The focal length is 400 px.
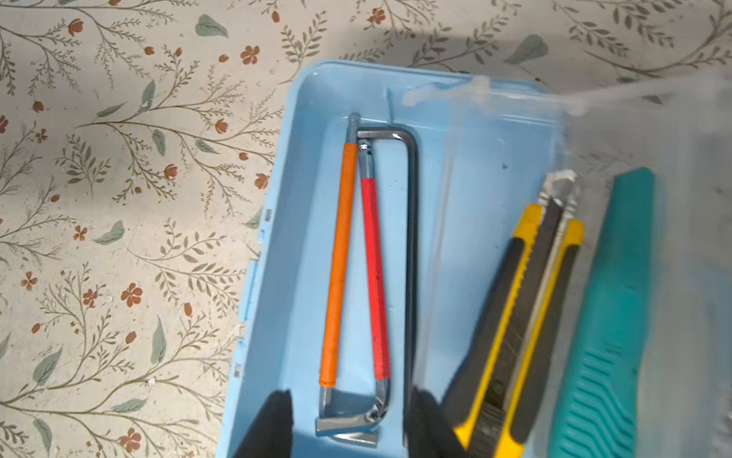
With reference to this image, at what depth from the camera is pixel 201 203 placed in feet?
1.03

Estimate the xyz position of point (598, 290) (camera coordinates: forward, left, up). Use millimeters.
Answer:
(196, -108, -25)

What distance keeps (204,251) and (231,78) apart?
5.21 inches

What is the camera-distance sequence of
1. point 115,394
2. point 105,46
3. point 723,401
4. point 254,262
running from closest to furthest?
point 723,401, point 254,262, point 115,394, point 105,46

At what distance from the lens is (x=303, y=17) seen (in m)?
0.32

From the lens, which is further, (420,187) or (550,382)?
(420,187)

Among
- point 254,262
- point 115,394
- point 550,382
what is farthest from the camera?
point 115,394

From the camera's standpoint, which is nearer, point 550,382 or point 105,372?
point 550,382

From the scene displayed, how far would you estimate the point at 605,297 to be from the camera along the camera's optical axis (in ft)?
0.64

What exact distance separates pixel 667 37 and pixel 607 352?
22.7cm

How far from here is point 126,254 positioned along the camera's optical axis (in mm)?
317

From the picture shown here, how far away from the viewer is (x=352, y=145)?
29.2 cm

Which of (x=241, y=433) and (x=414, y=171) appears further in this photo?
(x=414, y=171)

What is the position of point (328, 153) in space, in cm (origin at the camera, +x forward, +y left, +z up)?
(30.1, 2.9, 5.5)

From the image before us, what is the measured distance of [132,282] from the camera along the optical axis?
1.032ft

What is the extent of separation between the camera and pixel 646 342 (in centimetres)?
19.3

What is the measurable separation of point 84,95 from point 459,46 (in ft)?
1.04

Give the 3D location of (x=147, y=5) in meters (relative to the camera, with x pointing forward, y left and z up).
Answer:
(0.333, 0.193, 0.186)

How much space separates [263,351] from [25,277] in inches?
9.07

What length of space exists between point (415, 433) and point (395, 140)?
0.769ft

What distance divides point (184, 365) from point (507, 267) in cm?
23.9

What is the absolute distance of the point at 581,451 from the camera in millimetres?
190

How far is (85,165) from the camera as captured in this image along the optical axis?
12.89 inches
